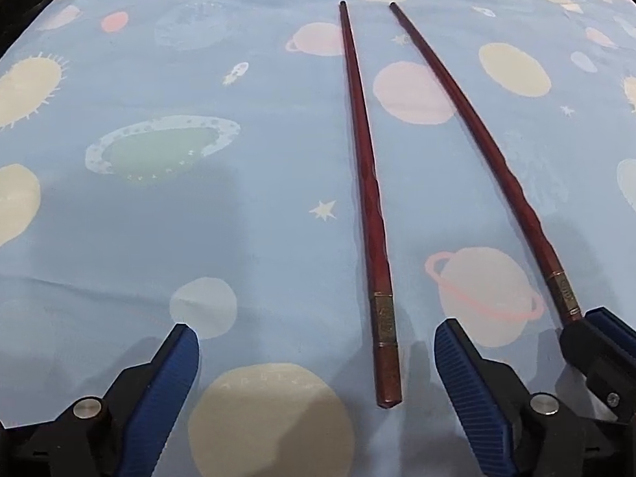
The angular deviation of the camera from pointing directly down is 28 degrees.
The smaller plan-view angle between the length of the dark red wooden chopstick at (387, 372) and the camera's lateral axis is 87 degrees.
